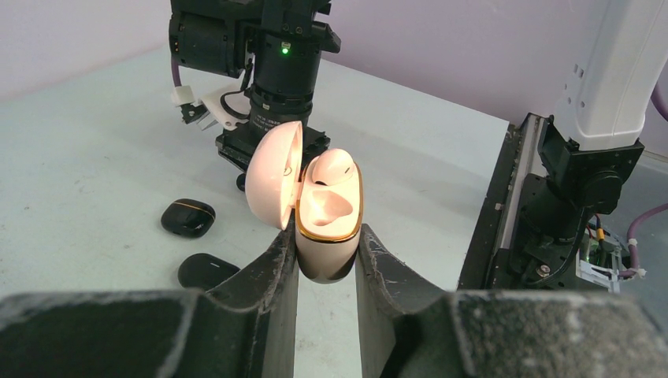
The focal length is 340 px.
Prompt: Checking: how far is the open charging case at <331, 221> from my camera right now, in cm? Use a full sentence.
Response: The distance from the camera to the open charging case at <331, 221> is 11.2cm.

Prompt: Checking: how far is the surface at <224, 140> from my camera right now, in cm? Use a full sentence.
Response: The distance from the camera to the surface at <224, 140> is 33.3cm.

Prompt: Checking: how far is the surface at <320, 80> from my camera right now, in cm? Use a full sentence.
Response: The distance from the camera to the surface at <320, 80> is 67.2cm.

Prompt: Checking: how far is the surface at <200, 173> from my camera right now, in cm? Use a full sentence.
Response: The distance from the camera to the surface at <200, 173> is 44.7cm.

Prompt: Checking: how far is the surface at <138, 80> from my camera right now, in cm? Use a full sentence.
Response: The distance from the camera to the surface at <138, 80> is 60.1cm.

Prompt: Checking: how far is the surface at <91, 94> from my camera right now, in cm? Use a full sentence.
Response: The distance from the camera to the surface at <91, 94> is 55.5cm.

